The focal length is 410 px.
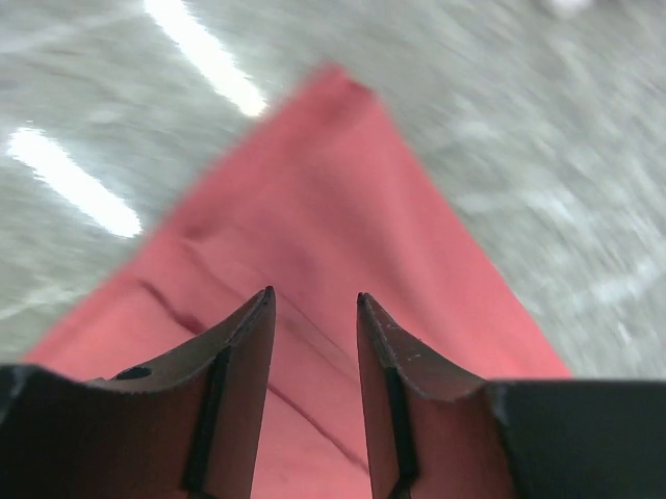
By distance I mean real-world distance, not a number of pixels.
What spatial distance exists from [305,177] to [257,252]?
47 mm

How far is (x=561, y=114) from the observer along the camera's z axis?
24.7cm

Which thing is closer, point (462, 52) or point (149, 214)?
point (149, 214)

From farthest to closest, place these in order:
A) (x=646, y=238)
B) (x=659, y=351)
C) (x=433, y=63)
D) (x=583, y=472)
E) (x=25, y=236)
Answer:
(x=659, y=351) > (x=646, y=238) > (x=433, y=63) > (x=25, y=236) > (x=583, y=472)

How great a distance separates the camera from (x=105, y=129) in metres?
0.183

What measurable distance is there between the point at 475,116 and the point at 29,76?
21.8 centimetres

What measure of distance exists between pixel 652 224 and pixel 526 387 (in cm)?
34.4

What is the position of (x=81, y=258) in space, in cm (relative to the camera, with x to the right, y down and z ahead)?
(-12.1, 0.3, 19.6)

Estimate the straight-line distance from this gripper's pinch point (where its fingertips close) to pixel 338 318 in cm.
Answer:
9.8

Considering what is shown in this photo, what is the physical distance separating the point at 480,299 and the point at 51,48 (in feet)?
0.865

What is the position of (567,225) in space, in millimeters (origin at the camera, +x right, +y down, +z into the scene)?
(160, -18, 274)

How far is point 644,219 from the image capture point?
292 millimetres

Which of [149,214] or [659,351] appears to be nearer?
[149,214]

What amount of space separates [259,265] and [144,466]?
0.168 metres

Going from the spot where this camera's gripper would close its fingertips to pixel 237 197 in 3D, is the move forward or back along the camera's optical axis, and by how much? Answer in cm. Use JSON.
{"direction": "forward", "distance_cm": 5.8}

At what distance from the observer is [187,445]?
6.2cm

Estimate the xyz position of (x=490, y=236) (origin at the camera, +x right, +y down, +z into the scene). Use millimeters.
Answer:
(101, -10, 259)

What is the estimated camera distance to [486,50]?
0.222m

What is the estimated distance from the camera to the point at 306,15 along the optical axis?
0.192 metres

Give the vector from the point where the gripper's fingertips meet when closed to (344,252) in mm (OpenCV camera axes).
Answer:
(14, -18, 83)

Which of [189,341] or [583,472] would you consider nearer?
[583,472]

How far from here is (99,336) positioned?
0.209 meters

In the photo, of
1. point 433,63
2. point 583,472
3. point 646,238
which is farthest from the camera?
point 646,238

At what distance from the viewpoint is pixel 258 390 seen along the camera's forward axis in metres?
0.119

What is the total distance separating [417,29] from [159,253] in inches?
6.89

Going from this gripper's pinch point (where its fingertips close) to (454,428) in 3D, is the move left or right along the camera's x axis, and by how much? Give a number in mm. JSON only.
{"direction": "right", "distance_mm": 19}

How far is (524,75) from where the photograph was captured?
9.16 inches
